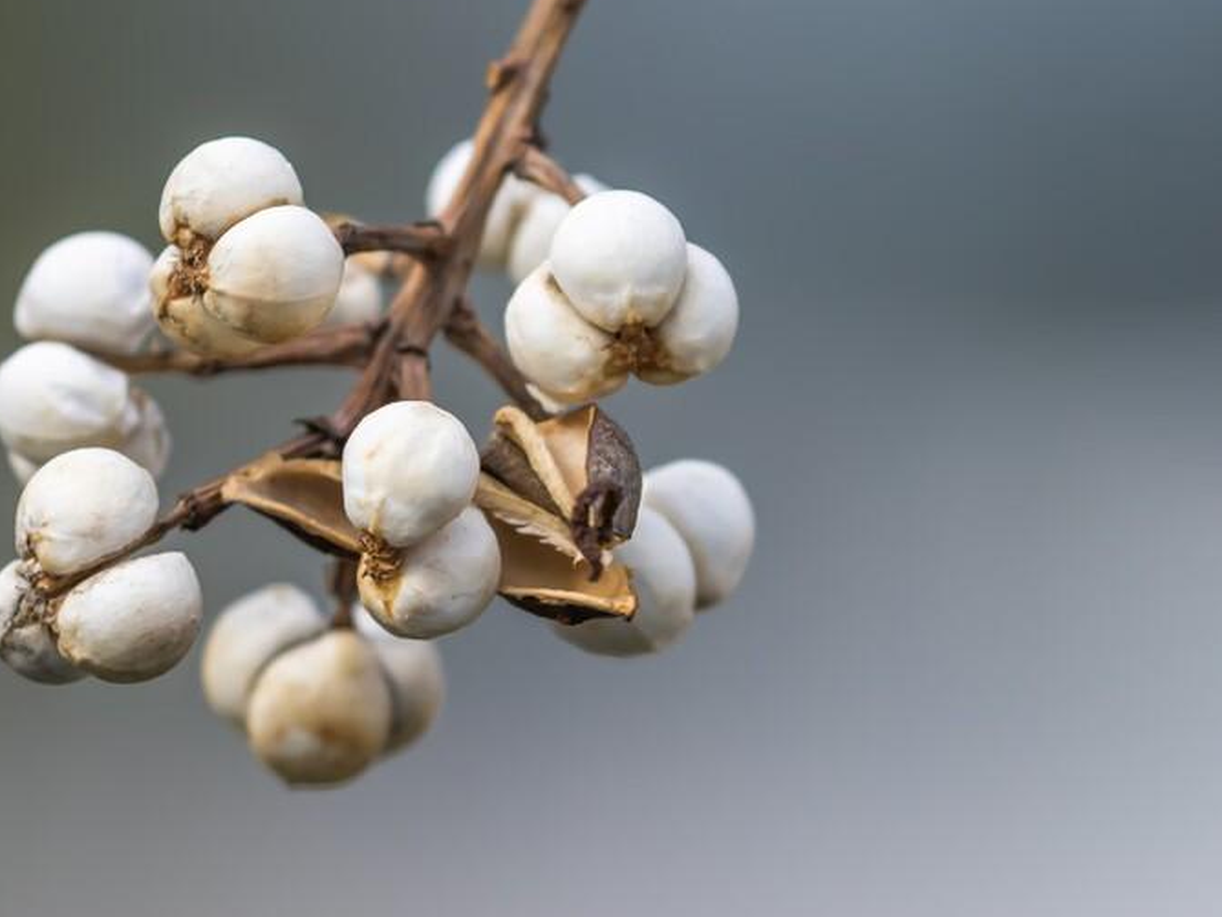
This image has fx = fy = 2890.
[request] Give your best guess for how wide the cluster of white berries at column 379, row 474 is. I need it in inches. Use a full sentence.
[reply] The cluster of white berries at column 379, row 474 measures 1.4 inches across.
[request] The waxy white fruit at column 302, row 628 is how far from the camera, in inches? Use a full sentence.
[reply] Seen from the camera, the waxy white fruit at column 302, row 628 lies at a depth of 6.9 inches.
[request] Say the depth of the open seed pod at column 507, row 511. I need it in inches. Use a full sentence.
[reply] Measured from the camera, the open seed pod at column 507, row 511 is 5.7 inches away.
